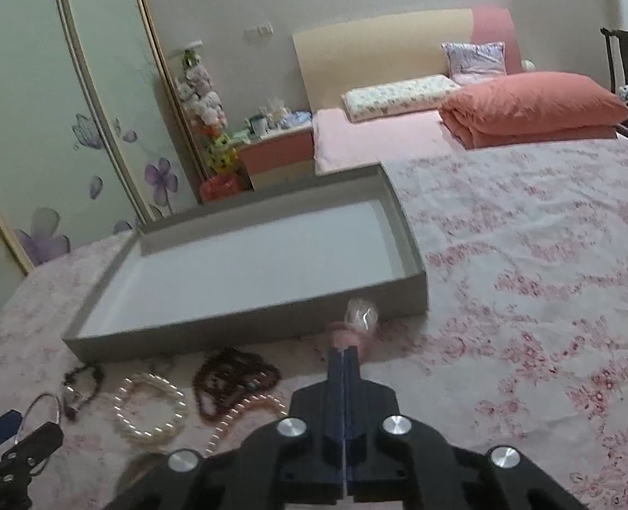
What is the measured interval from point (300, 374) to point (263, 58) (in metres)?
2.29

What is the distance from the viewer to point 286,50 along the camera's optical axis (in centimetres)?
198.8

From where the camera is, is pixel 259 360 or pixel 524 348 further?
pixel 259 360

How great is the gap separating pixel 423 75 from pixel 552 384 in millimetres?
2276

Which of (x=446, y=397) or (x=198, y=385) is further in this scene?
(x=198, y=385)

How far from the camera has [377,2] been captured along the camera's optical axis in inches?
70.34

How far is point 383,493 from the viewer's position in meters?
0.06

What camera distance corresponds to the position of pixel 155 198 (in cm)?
178.6

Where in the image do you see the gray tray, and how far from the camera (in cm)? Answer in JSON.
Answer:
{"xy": [253, 322], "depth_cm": 23.5}

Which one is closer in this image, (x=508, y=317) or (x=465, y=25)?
(x=508, y=317)

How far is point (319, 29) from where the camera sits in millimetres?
1874

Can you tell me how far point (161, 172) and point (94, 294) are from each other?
5.822 feet

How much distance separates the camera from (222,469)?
6.7 centimetres

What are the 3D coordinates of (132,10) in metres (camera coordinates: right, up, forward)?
(-1.208, 1.590, 1.611)

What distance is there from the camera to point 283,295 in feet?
0.94

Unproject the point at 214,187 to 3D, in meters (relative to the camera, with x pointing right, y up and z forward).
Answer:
(-0.629, 0.431, 2.119)

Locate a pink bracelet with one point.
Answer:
(357, 325)

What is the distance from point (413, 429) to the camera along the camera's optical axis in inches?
2.86

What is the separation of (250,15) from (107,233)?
5.253 feet
